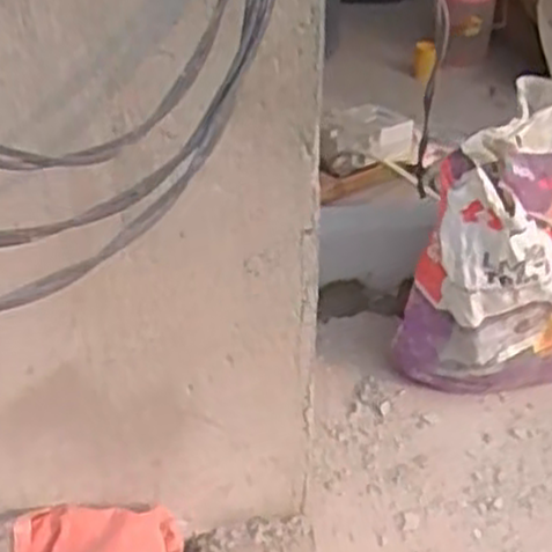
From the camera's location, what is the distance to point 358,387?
1.537 metres

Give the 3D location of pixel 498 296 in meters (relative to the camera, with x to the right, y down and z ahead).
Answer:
(0.314, 0.029, 1.307)

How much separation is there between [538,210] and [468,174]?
0.180 metres

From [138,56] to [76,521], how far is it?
63.7 cm

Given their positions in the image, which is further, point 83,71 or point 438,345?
point 438,345

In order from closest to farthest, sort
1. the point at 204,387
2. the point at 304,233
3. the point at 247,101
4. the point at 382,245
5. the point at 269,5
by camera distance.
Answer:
the point at 269,5
the point at 247,101
the point at 304,233
the point at 204,387
the point at 382,245

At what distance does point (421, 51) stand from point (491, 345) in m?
1.007

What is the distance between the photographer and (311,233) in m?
1.051

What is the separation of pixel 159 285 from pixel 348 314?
67.9 cm

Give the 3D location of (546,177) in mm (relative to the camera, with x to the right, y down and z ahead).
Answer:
(382, -139, 1296)

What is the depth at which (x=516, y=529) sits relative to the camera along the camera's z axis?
4.253 ft

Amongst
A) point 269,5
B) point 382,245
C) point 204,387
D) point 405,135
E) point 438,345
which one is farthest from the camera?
point 405,135

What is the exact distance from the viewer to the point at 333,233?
67.32 inches

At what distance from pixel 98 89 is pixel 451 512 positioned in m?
0.804

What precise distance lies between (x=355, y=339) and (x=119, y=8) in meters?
0.912

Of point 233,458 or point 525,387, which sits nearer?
point 233,458

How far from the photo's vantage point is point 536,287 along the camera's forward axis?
4.315ft

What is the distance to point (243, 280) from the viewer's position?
106.0 cm

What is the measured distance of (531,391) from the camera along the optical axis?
60.04 inches

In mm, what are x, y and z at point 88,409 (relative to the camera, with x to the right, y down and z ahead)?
(-228, 161, 1150)

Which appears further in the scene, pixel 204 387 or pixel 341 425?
pixel 341 425

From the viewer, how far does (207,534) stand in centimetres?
128.9

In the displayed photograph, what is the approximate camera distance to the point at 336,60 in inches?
101.57
